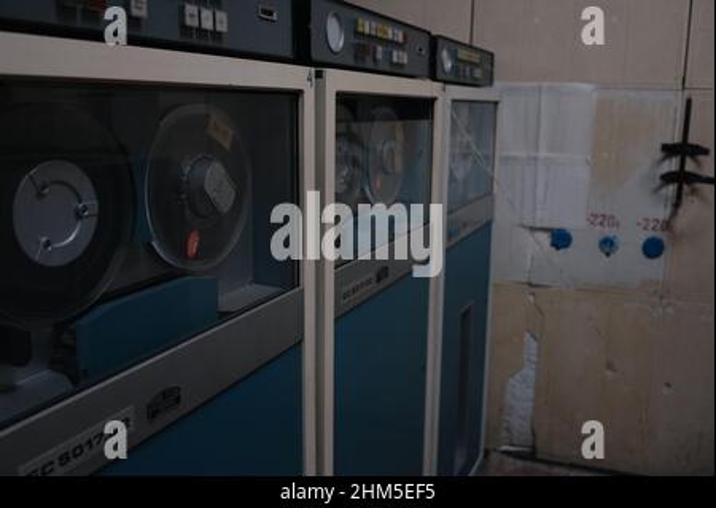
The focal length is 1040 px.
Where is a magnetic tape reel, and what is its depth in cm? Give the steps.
Pixel: (198, 188)
Opposite edges: (194, 271), (199, 104)
Span in pixels = √((199 − 194)² + (271 − 104)²) = 167 px
Physical span ≈ 26.7 cm
Depth = focal length × physical span ÷ span in pixels = 1040 × 26.7 ÷ 167 = 166.3 cm
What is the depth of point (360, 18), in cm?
188.0
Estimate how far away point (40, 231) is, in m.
1.466
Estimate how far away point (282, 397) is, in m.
1.778
